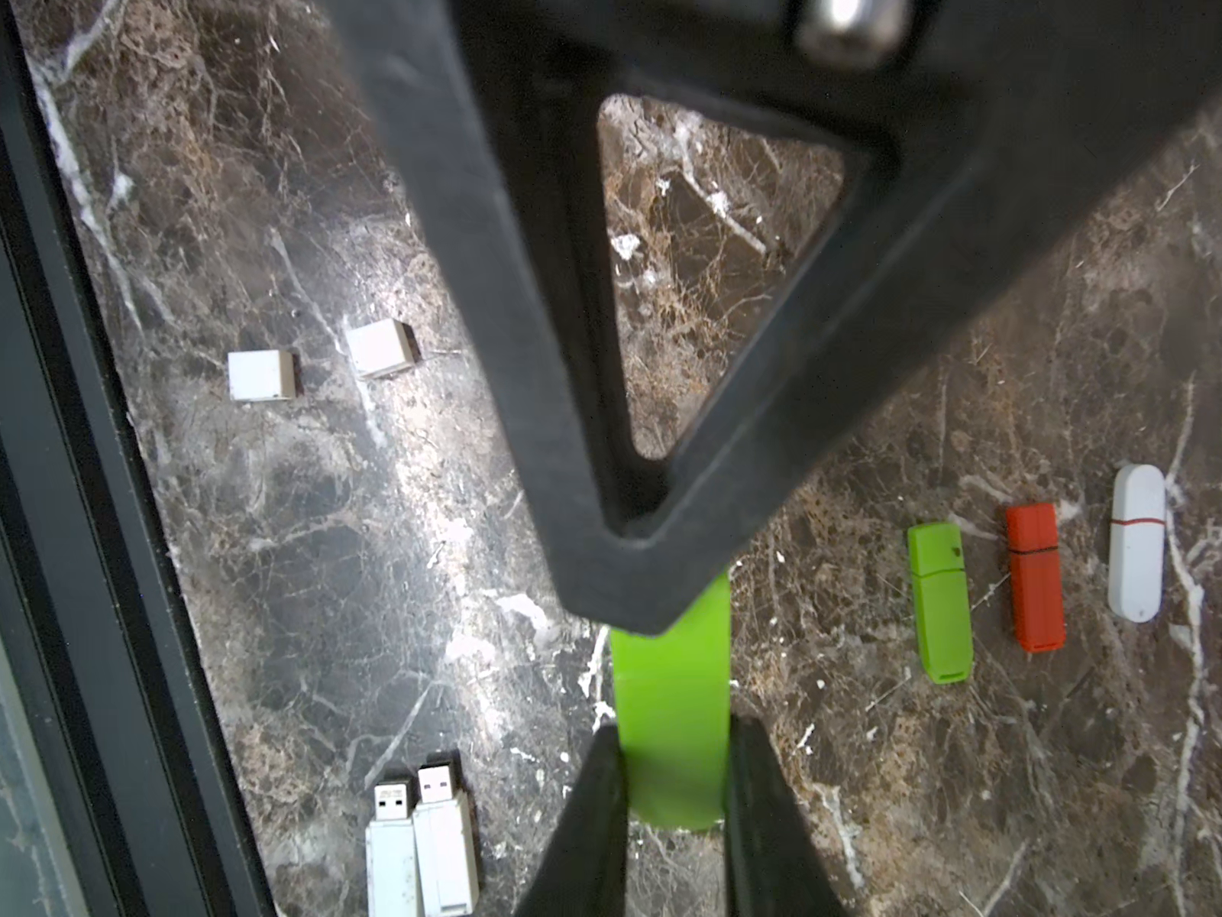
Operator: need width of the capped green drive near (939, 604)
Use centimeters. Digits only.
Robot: 2.2
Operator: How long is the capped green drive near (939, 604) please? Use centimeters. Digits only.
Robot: 6.1
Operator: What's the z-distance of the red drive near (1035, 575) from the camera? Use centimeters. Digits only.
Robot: 20.5
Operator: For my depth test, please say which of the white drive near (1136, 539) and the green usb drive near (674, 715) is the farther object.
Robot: white drive
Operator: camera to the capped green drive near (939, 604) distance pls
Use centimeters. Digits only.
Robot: 20.2
